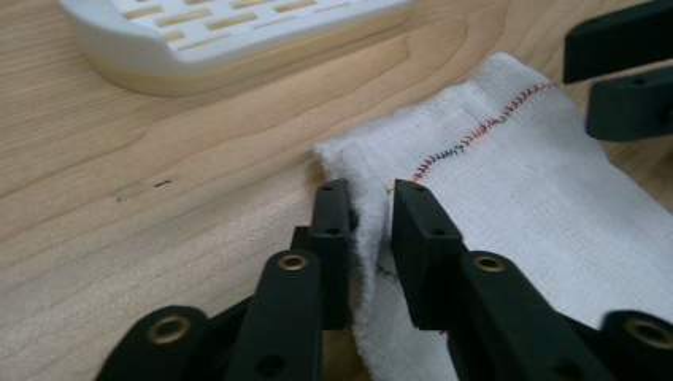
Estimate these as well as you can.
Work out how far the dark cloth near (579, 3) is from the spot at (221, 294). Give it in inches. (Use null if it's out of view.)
null
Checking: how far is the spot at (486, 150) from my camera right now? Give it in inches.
About 4.9 in
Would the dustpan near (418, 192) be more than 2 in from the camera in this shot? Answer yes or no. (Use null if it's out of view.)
null
